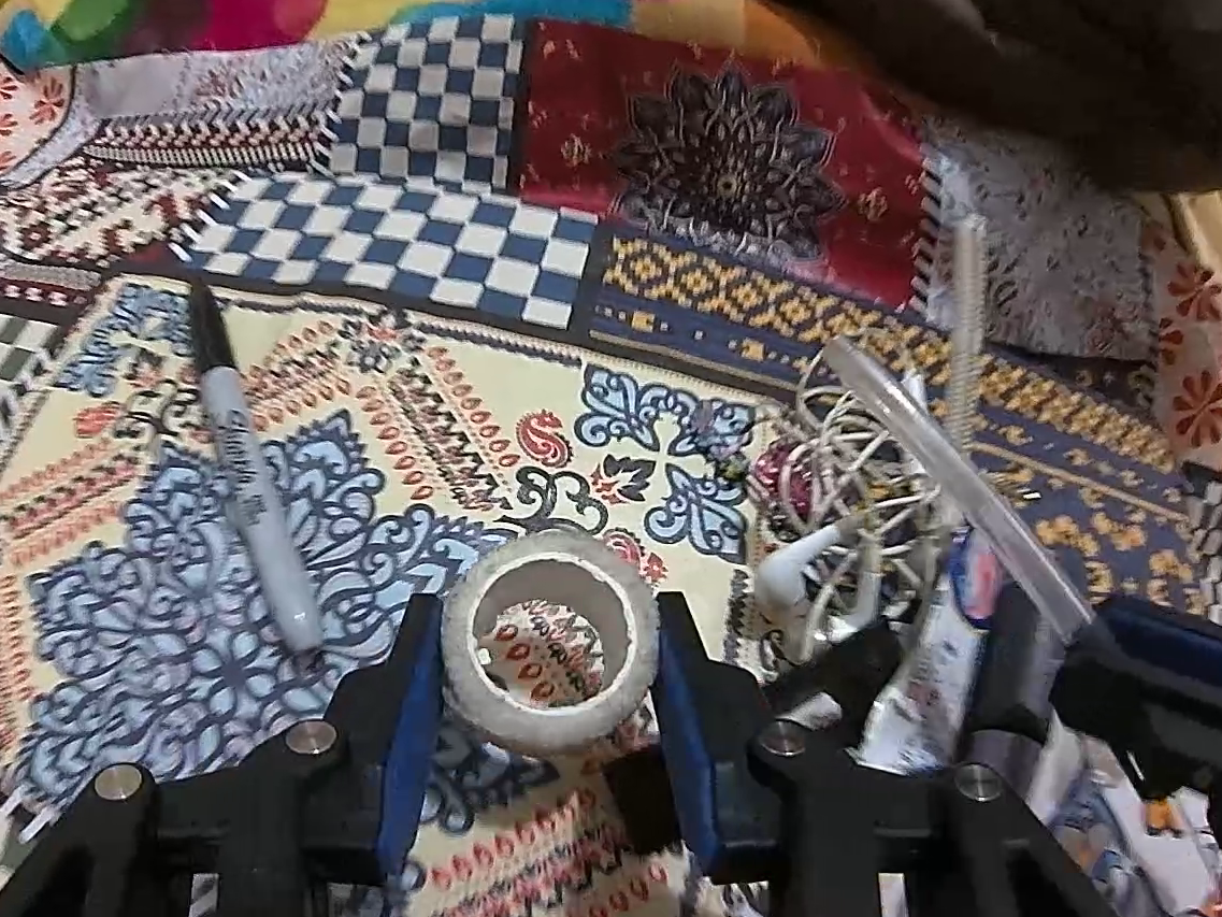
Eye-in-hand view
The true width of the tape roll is three centimetres.
